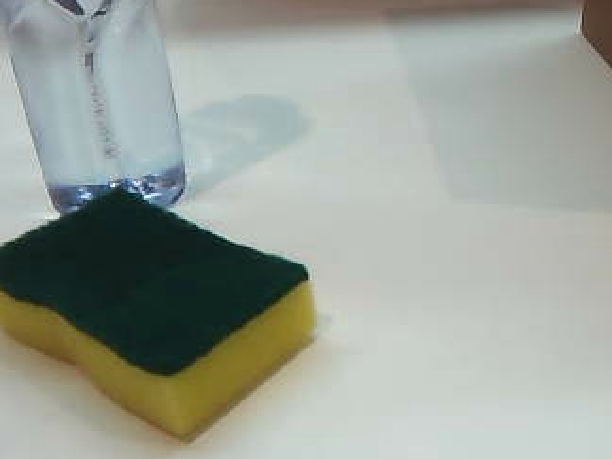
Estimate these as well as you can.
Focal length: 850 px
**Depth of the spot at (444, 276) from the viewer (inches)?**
13.7

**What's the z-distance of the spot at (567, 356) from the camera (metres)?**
0.302

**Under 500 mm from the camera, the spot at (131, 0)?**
yes

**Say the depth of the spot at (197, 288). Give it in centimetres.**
30.2

